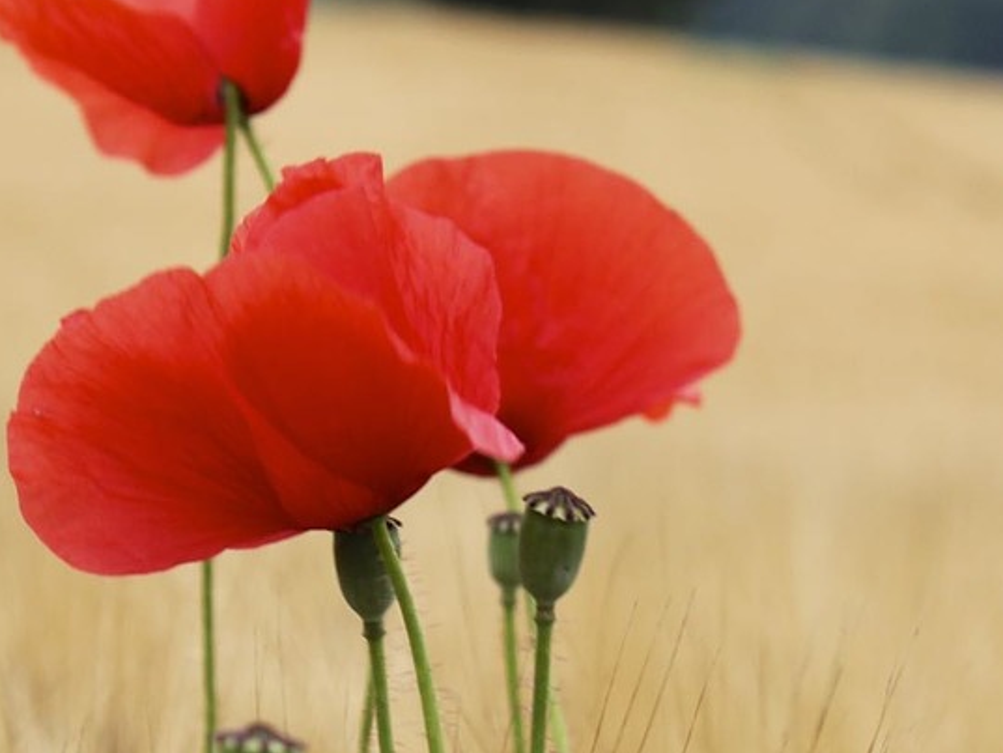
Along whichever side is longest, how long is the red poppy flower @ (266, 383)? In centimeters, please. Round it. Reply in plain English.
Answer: Approximately 7 cm.
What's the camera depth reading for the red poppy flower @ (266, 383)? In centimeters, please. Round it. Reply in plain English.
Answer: It's about 48 cm away.
